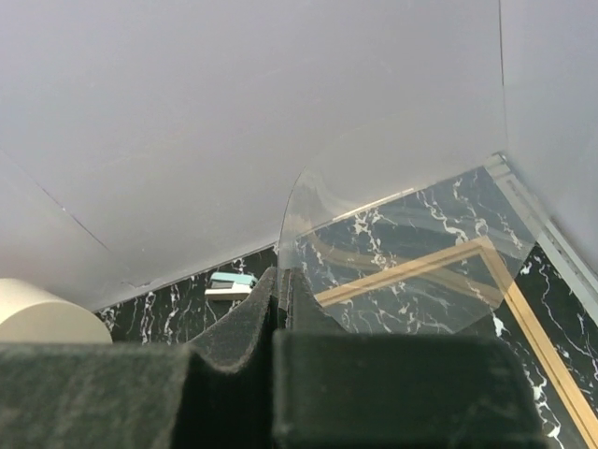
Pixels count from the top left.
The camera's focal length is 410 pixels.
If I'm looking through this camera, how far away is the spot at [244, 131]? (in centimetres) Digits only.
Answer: 66.5
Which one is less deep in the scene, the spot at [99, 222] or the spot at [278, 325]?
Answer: spot at [278, 325]
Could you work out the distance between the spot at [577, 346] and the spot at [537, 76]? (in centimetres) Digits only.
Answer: 36.2
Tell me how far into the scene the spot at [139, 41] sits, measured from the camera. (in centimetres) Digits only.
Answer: 55.4
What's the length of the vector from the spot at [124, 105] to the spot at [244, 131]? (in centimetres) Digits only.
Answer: 18.3
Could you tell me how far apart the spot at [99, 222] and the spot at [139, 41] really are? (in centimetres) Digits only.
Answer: 35.5
